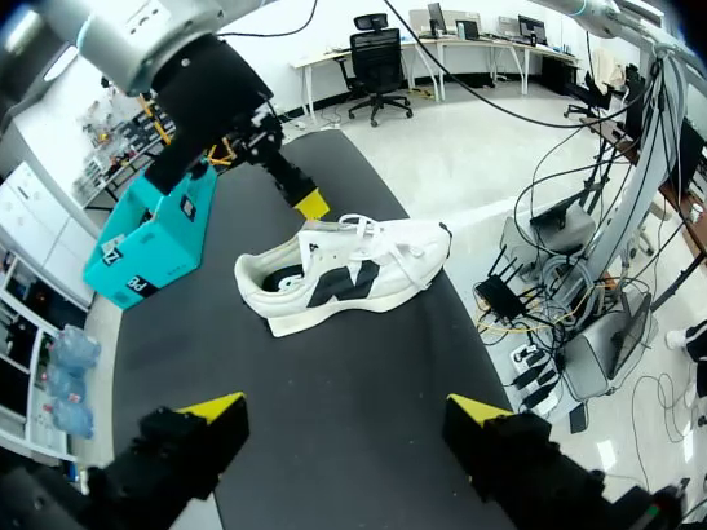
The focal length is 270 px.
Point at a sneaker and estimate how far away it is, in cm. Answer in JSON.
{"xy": [349, 264], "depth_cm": 32.0}
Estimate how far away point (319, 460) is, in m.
0.288
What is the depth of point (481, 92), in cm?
221.5
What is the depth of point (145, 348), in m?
0.454
